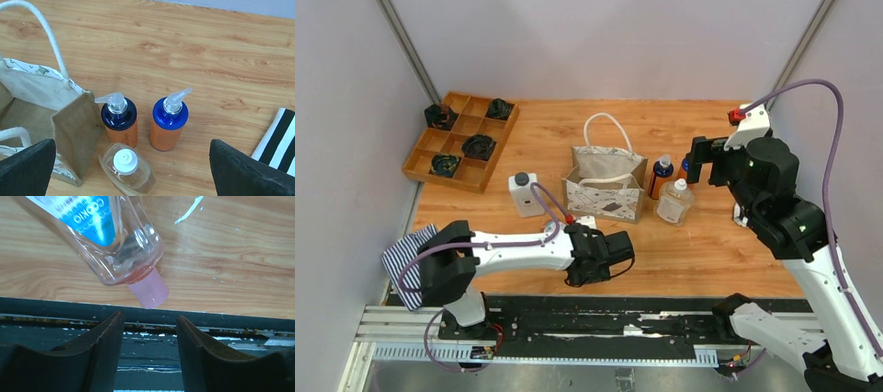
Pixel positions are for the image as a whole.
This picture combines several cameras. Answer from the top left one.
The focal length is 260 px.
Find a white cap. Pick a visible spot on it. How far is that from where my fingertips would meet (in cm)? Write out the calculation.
Where the fingertips would meet: at (131, 146), depth ≈ 14.9 cm
White cap: at (128, 170), depth ≈ 31.9 cm
Forward = object depth - fingertip depth = 31.9 - 14.9 = 17.0 cm
Right of the fingertips ≈ -1.1 cm
Down from the fingertips ≈ 5.3 cm
Straight-line distance = sqrt(forward^2 + right^2 + down^2) = sqrt(17.0^2 + (-1.1)^2 + 5.3^2) = 17.8 cm
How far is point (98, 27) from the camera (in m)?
0.64
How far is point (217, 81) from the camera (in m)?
0.58
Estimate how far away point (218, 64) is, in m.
0.60
